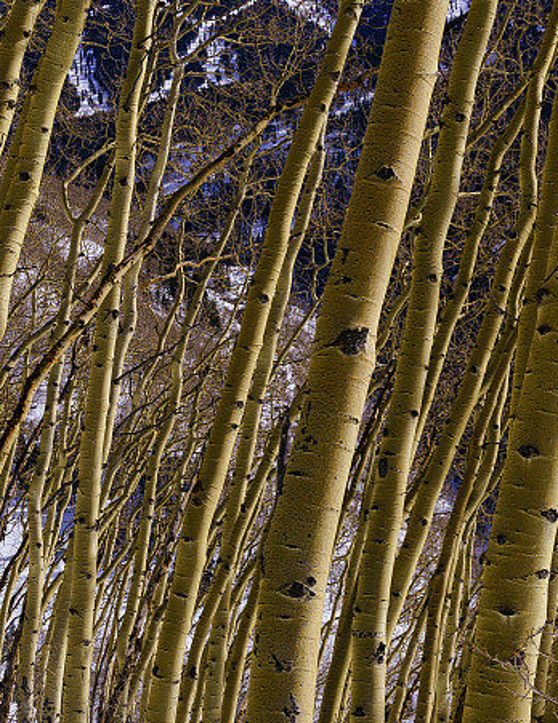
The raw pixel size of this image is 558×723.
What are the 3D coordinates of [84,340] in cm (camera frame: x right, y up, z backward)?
(-226, 24, -2251)

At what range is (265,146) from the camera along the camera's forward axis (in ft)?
66.3

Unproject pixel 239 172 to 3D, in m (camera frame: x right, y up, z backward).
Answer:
(-0.38, 1.82, -18.63)

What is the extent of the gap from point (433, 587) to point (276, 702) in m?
7.06

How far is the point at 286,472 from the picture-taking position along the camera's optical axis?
4.60 metres

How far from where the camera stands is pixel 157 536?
30.5 m

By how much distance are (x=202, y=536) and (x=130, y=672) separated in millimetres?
15200

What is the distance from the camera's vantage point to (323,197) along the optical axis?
2210cm

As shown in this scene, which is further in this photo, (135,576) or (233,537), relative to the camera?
(135,576)

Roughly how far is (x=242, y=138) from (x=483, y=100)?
1125 cm

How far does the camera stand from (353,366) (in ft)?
15.1

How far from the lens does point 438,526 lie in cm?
3050

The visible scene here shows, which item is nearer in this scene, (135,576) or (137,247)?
(137,247)

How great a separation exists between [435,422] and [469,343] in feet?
3.32

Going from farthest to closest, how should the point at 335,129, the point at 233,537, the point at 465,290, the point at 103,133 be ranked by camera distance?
the point at 103,133 > the point at 335,129 > the point at 233,537 > the point at 465,290

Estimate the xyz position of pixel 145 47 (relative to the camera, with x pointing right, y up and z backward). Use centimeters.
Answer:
(-77, 181, -1119)

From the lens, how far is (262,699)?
14.6 ft

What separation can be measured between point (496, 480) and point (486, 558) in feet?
39.9

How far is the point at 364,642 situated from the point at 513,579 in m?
3.21

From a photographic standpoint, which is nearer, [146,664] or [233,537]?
[233,537]

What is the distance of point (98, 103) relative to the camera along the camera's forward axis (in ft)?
101

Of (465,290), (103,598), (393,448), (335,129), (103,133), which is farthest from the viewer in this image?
(103,598)

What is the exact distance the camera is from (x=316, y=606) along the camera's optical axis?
175 inches
